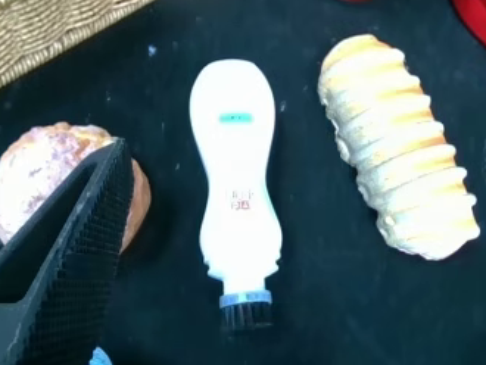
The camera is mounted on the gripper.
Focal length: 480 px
### If this photo were cropped to just its left half, would most of the ridged bread roll at (50, 149) survive the crop?
yes

### Going from the bottom of the image toward the top, which do you get to later: the white brush bottle at (230, 94) or the ridged bread roll at (50, 149)?
the white brush bottle

### To make the white brush bottle at (230, 94) bump the ridged bread roll at (50, 149) by a sideways shove, should the shove go rightward or leftward, as the camera sees it?
leftward

### If the robot visits the white brush bottle at (230, 94) first and then the long striped bread roll at (393, 146), which way does it travel between them, left or right?
right

### If the picture were flipped upside down, would the ridged bread roll at (50, 149) be above the white brush bottle at (230, 94)?
yes

